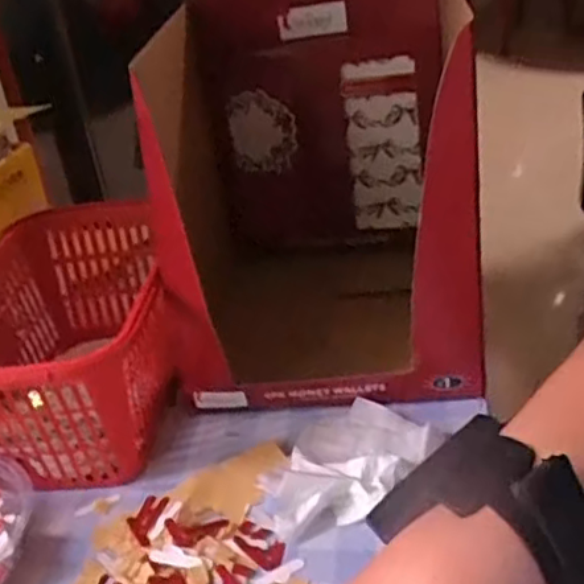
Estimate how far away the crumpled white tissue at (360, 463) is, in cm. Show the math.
Edge pixels: (274, 532), (397, 412)
True size ≈ 10.3 cm
Size in the image = √((397 − 274)² + (532 − 412)²) = 172 px
Focal length ≈ 760 px
Distance = focal length × true size ÷ size in the image = 760 × 10.3 ÷ 172 = 45.5 cm
